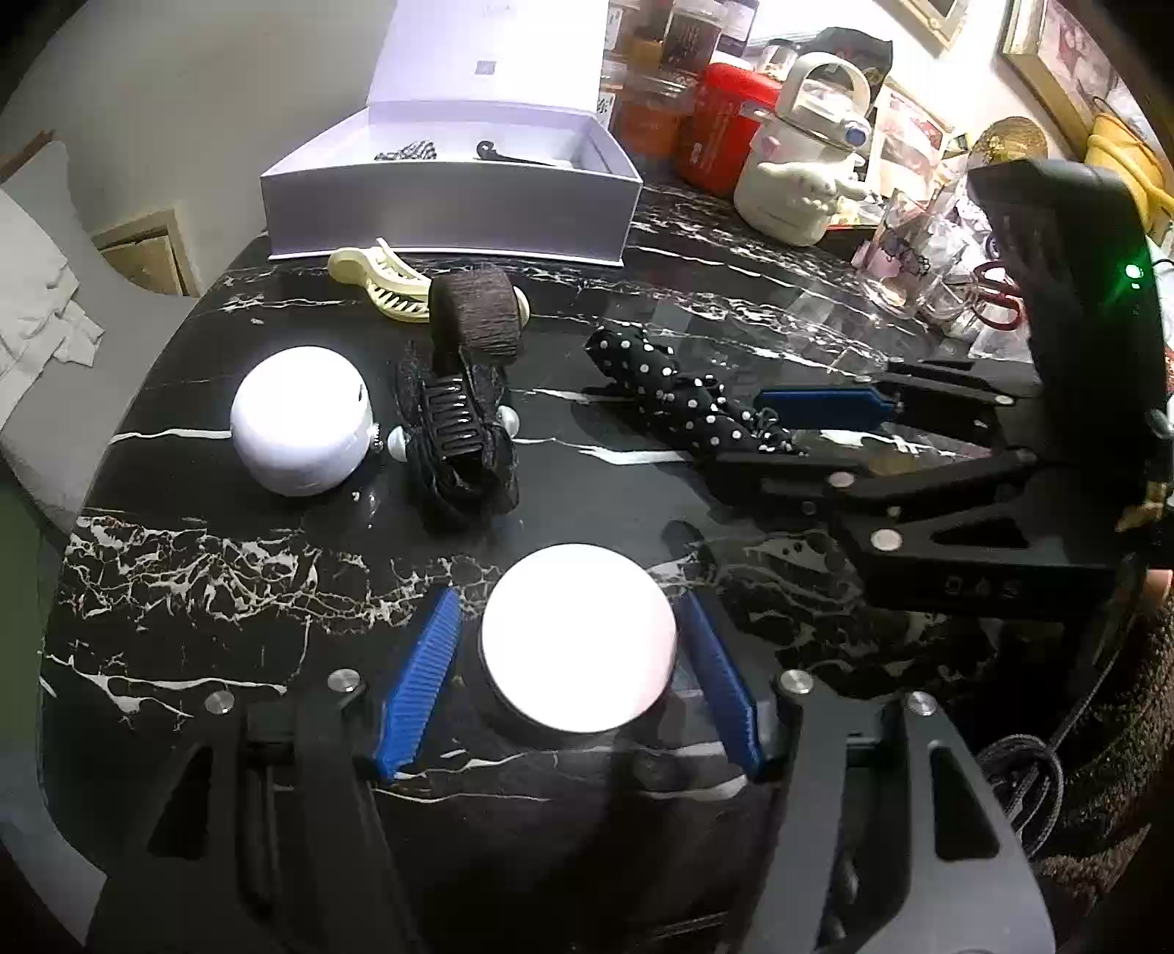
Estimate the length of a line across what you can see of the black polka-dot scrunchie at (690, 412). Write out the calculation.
Physical size ≈ 2.9 cm
Edge pixels: (663, 437), (703, 375)
Apparent size = √((703 − 663)² + (437 − 375)²) = 74 px
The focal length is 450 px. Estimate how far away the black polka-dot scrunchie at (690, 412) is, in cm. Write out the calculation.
Distance from the camera = focal length × physical size ÷ apparent size = 450 × 2.9 ÷ 74 = 17.6 cm
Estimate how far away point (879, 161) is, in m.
0.367
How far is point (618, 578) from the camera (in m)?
0.115
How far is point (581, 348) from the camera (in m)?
0.203
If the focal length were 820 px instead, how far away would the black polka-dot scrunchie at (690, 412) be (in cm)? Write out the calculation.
Distance from the camera = focal length × physical size ÷ apparent size = 820 × 2.9 ÷ 74 = 32.1 cm
